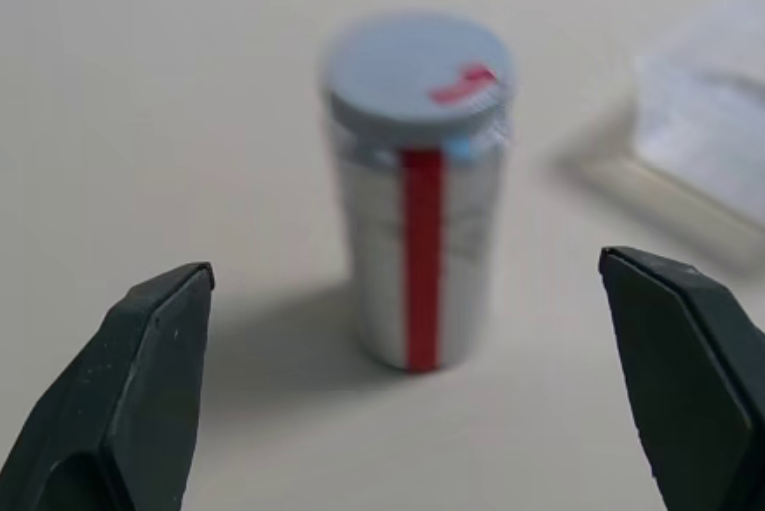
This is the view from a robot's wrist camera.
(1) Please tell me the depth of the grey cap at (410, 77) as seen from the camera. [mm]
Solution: Maybe 165 millimeters.
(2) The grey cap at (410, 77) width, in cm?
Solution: Around 4.5 centimeters across.
